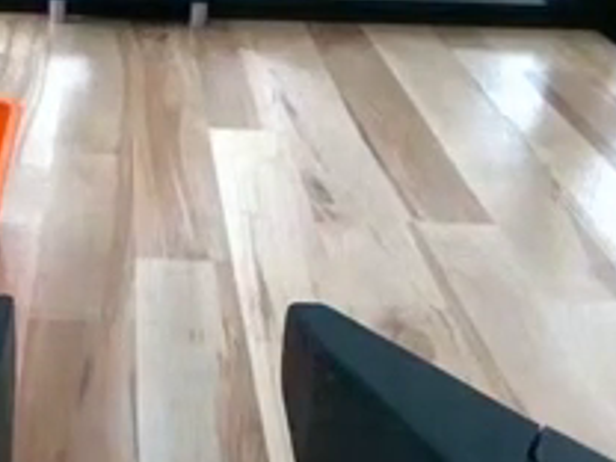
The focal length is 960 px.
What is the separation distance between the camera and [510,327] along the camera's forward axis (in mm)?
420

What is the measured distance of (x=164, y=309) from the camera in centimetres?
39.4

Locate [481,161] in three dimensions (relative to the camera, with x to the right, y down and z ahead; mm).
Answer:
(90, -39, 556)

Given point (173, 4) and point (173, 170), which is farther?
point (173, 4)

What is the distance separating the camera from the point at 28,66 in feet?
1.976

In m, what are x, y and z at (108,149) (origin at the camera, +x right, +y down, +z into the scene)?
(-0.109, -0.044, 0.513)

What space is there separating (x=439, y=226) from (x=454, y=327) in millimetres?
83

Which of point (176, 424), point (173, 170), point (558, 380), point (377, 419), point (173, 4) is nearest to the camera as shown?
point (377, 419)

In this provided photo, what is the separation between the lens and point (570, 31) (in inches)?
30.43

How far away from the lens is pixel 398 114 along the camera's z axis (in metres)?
0.602

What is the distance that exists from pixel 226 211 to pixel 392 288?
9.0 centimetres

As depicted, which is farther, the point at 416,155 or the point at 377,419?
the point at 416,155

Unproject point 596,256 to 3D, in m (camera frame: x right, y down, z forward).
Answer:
(0.127, 0.011, 0.480)

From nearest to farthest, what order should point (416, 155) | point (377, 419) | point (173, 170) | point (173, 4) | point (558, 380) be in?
point (377, 419)
point (558, 380)
point (173, 170)
point (416, 155)
point (173, 4)

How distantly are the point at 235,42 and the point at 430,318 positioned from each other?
0.327m

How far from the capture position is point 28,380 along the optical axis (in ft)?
1.121

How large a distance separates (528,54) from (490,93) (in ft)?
0.287

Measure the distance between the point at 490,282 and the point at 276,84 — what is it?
0.749 ft

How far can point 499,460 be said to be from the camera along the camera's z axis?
76 mm

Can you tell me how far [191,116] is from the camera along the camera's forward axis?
564mm

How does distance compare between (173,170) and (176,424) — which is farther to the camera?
(173,170)

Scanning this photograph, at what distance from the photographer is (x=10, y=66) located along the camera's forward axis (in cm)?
59.9

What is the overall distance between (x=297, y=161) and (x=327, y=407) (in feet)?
1.430
